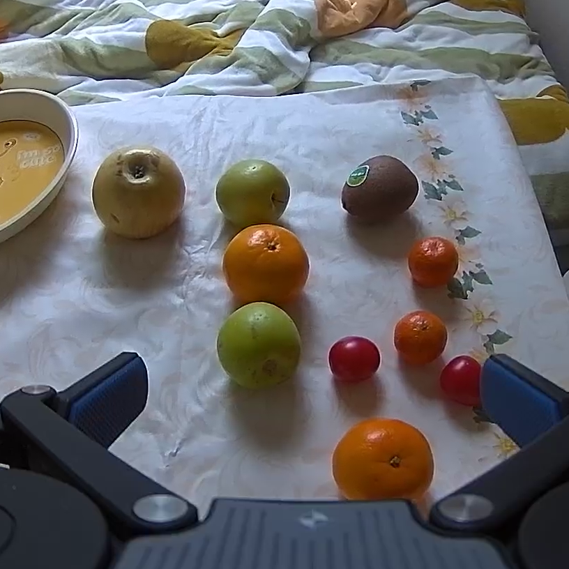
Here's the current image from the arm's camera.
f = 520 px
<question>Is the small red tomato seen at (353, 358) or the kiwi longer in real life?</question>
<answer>kiwi</answer>
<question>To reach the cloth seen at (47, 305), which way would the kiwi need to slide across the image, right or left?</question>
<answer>left</answer>
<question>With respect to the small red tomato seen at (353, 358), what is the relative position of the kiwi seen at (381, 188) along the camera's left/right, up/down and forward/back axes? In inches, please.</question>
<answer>1.0 to the right, 4.4 up, 2.8 forward</answer>
